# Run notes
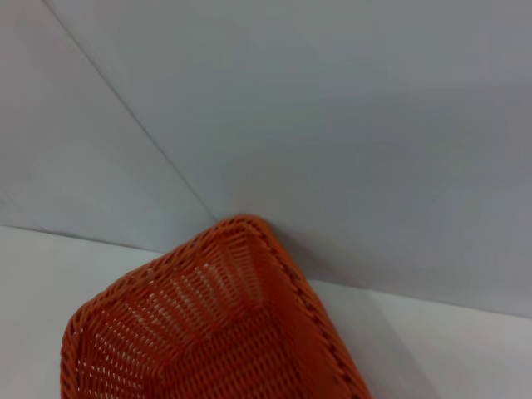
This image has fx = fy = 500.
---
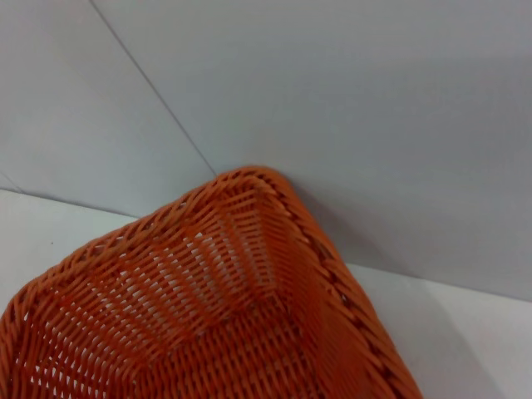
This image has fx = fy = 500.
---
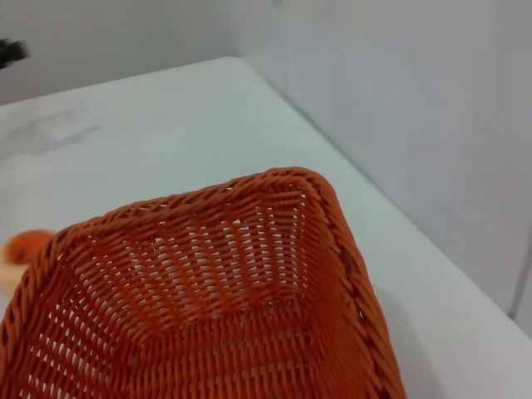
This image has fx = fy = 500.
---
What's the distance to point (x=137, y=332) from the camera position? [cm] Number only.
34.8
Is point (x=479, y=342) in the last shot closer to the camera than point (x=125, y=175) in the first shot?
Yes.
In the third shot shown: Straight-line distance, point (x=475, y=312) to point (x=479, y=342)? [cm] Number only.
2.5
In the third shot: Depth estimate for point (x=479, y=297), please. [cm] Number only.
36.9
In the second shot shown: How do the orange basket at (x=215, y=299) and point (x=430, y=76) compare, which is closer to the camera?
point (x=430, y=76)
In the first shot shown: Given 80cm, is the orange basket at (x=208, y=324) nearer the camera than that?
Yes.
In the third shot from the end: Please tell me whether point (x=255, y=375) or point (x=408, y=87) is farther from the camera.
point (x=255, y=375)
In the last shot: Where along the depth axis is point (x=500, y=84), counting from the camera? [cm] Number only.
29.5
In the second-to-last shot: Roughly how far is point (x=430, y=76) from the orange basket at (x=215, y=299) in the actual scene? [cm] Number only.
22.4
